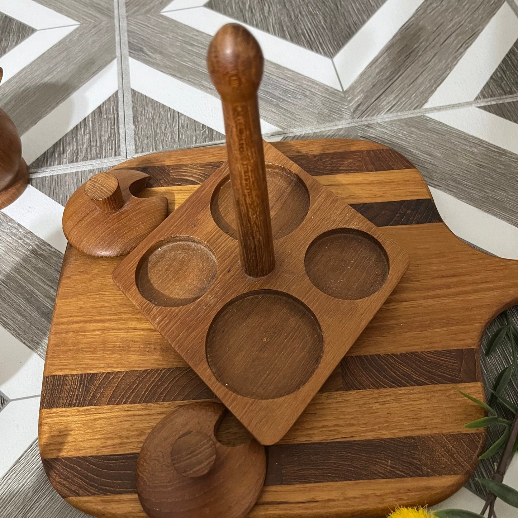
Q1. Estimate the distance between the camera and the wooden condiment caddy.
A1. It's roughly 402 mm from the lens.

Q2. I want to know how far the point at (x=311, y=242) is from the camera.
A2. About 417 mm.

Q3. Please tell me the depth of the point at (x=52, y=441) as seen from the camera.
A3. Approximately 403 mm.

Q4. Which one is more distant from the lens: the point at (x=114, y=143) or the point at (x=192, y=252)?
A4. The point at (x=114, y=143) is deeper.

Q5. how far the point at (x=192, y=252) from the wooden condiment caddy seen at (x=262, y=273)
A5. ~47 mm

